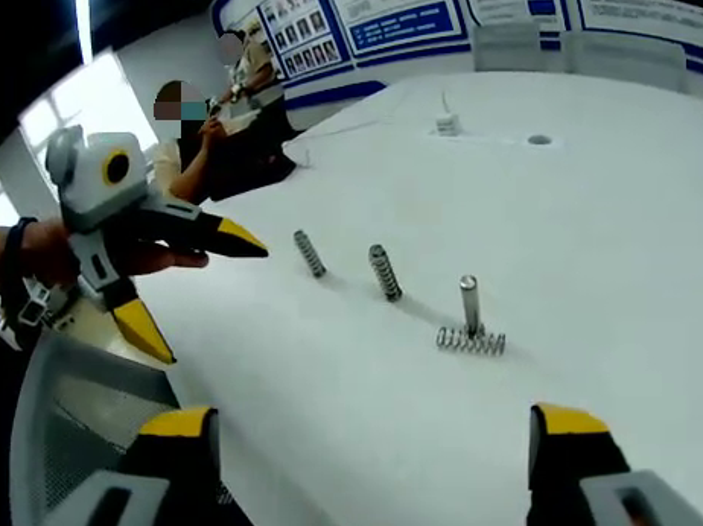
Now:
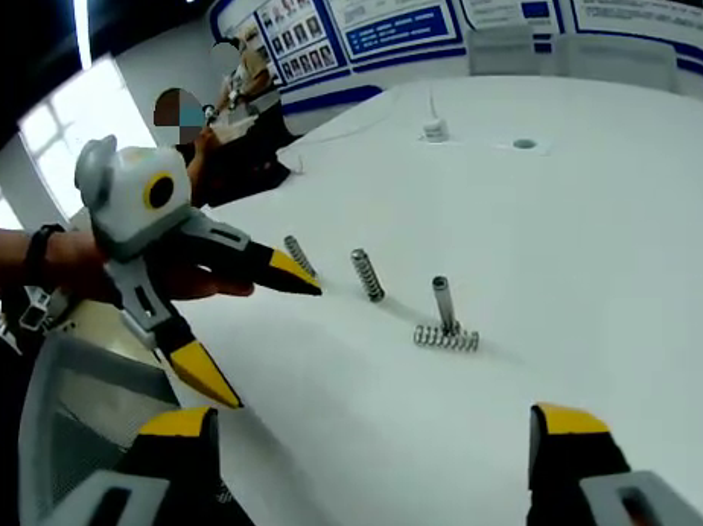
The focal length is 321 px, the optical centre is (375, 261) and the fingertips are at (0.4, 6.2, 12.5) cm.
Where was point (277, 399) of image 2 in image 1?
[283, 400]
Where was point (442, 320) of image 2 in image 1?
[466, 321]
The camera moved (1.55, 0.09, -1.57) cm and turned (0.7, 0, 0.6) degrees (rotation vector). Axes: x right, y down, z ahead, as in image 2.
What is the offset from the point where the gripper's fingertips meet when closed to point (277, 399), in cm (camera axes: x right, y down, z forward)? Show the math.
Match in image 1: (283, 400)
Lens distortion: too large to triangulate
Estimated depth ≈ 25.5 cm
Right of the camera ≈ -8.6 cm
Down from the camera ≈ 12.2 cm
Offset = (right, down, depth) − fingertips = (-8.6, 12.2, 25.5) − (0.4, 6.2, 12.5) = (-9.0, 6.0, 13.0) cm
Between the fingers? no
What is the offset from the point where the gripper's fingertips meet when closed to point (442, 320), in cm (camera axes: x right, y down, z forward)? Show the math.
Match in image 1: (466, 321)
Lens distortion: small
Corrected for the turn = (466, 321) rotated by (-0.7, 0, -0.6) degrees = (467, 324)
Parallax in x = 467 − 442 = 25 px
Pixels from centre = 467 − 375 = 92 px
Depth = (focal length × move right − pixels from centre × move ahead) / parallax = (321 × 1.55 − 92 × (-1.57)) / 25 = (497.55 − (-144.44)) / 25 = 641.99 / 25 = 25.7 cm
Right of the camera ≈ 5.5 cm
Down from the camera ≈ 4.9 cm
Offset = (right, down, depth) − fingertips = (5.5, 4.9, 25.7) − (0.4, 6.2, 12.5) = (5.1, -1.3, 13.2) cm
Between the fingers? no
